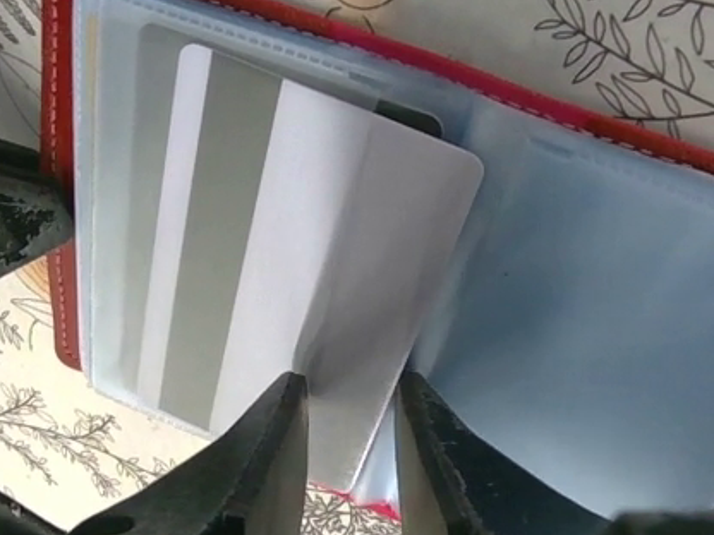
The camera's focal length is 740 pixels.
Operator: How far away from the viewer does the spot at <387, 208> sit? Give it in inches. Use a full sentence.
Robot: The spot at <387, 208> sits 5.0 inches from the camera.
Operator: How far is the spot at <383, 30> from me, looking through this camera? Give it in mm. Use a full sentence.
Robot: From the lens, the spot at <383, 30> is about 123 millimeters away.
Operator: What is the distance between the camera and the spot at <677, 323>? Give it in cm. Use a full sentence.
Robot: The spot at <677, 323> has a depth from the camera of 11.7 centimeters.
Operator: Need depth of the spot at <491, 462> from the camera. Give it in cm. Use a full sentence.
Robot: In camera coordinates, the spot at <491, 462> has a depth of 9.5 centimeters.
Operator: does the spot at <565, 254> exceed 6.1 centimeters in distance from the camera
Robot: yep
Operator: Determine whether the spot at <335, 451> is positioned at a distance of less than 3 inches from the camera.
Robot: nope
